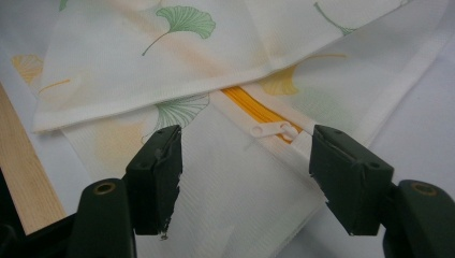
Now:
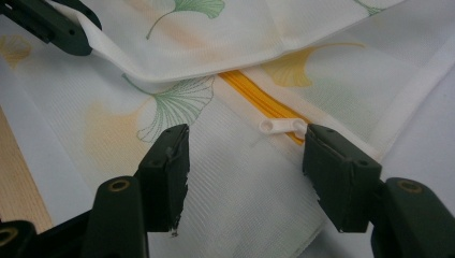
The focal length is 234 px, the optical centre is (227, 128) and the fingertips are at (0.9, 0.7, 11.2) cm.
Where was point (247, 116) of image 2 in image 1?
[240, 121]
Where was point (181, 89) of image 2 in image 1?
[181, 99]
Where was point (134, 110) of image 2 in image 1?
[139, 118]
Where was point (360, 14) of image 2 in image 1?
[335, 34]
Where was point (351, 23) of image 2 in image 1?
[328, 42]
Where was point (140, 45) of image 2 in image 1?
[140, 62]
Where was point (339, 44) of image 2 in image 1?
[323, 56]
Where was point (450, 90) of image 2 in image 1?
[423, 94]
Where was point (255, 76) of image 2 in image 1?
[247, 86]
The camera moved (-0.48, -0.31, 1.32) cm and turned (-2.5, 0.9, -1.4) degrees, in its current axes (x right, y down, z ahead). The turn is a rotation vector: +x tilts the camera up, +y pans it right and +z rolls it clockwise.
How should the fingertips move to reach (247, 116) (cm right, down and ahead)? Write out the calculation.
Match in image 1: (240, 121)
Lens distortion: small
Without the rotation = (240, 121) rotated by (2.5, -0.9, 1.4) degrees = (237, 111)
Parallax in x = 237 - 247 = -10 px
Pixels from centre = 237 - 227 = 10 px
Depth = (focal length * move right - pixels from centre * move ahead) / parallax = (234 * (-0.48) - 10 * 1.32) / (-10) = (-112.32 - 13.2) / (-10) = -125.52 / (-10) = 12.6 cm
Right of the camera = (x - centre x) * depth / focal length = (247 - 227) * 12.6 / 234 = 1.1 cm
Down from the camera = (y - centre y) * depth / focal length = (116 - 128) * 12.6 / 234 = -0.6 cm
From the fingertips = (right, down, depth) - fingertips = (1.1, -0.6, 12.6) - (0.9, 0.7, 11.2) = (0.2, -1.3, 1.4) cm
Between the fingers? no
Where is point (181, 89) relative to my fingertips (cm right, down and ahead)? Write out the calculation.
Match in image 1: (181, 99)
Lens distortion: small
Without the rotation = (181, 99) rotated by (2.5, -0.9, 1.4) degrees = (178, 87)
Parallax in x = 178 - 181 = -3 px, too small to triangulate
Estimated depth ~ 13.4 cm
Right of the camera = (x - centre x) * depth / focal length = (181 - 227) * 13.4 / 234 = -2.6 cm
Down from the camera = (y - centre y) * depth / focal length = (89 - 128) * 13.4 / 234 = -2.2 cm
From the fingertips = (right, down, depth) - fingertips = (-2.6, -2.2, 13.4) - (0.9, 0.7, 11.2) = (-3.5, -2.9, 2.2) cm
Between the fingers? no
